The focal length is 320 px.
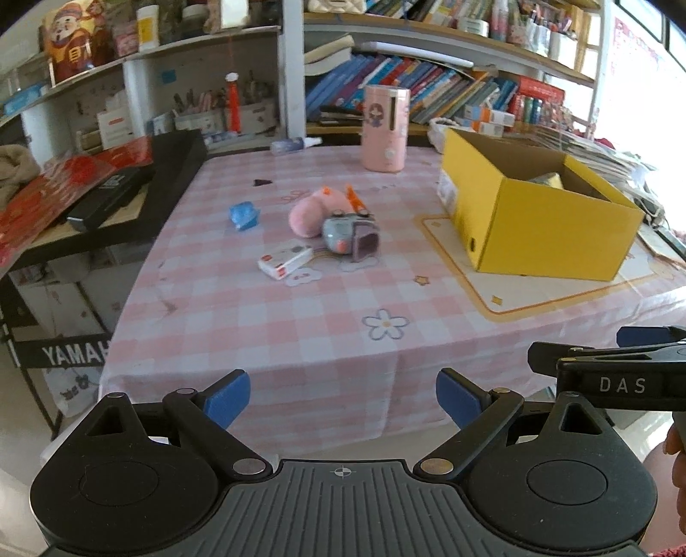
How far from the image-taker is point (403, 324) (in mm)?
285

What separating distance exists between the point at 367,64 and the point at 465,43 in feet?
0.93

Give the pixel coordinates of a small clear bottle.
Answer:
(296, 146)

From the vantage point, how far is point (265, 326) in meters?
0.28

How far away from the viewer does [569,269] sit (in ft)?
1.09

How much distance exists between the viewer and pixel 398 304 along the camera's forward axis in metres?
0.30

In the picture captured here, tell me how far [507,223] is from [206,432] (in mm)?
325

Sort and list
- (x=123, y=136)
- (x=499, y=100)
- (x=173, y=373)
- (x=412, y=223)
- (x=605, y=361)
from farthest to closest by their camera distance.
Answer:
(x=499, y=100) > (x=123, y=136) > (x=412, y=223) > (x=173, y=373) > (x=605, y=361)

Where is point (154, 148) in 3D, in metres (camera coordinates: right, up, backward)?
(-0.414, 0.321, -0.555)

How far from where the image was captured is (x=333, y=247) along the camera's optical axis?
1.132 feet

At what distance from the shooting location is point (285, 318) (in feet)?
0.94

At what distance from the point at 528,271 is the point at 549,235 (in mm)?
55

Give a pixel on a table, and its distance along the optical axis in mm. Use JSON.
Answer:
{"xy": [300, 343], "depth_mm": 267}

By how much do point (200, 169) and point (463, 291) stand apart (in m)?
0.57

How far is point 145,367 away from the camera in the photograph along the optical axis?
23.7 cm

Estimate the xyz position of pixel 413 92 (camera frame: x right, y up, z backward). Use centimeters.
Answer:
(17.9, 53.1, -70.4)

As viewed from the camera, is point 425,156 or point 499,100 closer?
point 425,156

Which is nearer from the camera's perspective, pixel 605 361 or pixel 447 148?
pixel 605 361

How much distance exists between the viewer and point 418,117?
757 mm
